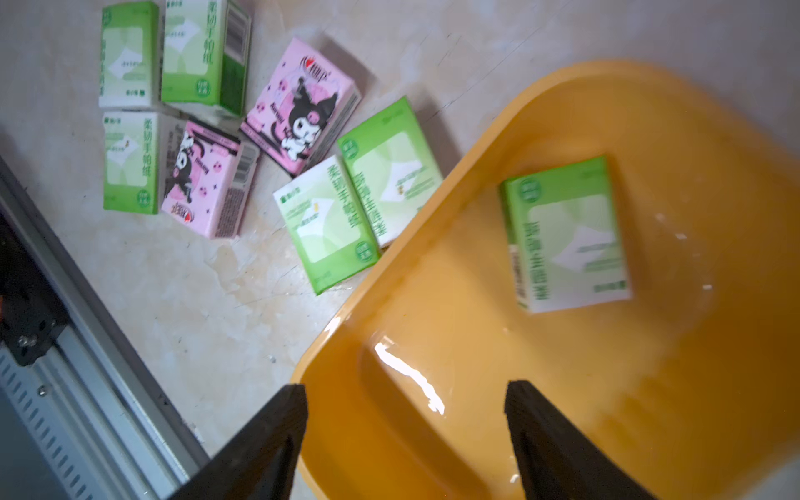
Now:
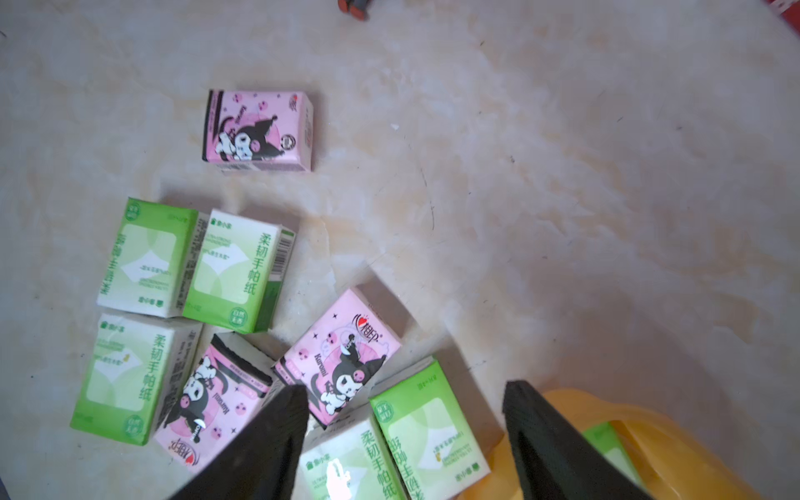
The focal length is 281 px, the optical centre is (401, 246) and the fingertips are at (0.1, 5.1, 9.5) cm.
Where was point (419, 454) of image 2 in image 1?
[382, 188]
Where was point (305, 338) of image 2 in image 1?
[262, 93]
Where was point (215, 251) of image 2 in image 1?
[174, 31]
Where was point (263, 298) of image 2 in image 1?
[222, 68]
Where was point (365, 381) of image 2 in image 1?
[322, 125]
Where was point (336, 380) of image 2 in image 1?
[293, 124]
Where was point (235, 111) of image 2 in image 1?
out of view
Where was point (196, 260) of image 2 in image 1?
[163, 47]
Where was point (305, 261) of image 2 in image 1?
[264, 45]
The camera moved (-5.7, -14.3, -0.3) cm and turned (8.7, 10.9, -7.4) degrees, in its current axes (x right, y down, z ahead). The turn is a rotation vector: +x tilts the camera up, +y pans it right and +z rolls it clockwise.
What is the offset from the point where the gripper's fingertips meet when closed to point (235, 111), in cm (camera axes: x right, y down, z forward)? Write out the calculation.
In image 1: out of view, so can't triangulate
Estimated depth ≈ 21.3 cm
Right of the camera ≈ -12.6 cm
Down from the camera ≈ -9.6 cm
From the fingertips = (right, down, depth) - fingertips = (-12.6, -9.6, 21.3) - (0.1, 5.1, 9.5) = (-12.7, -14.7, 11.8) cm
Between the fingers? no
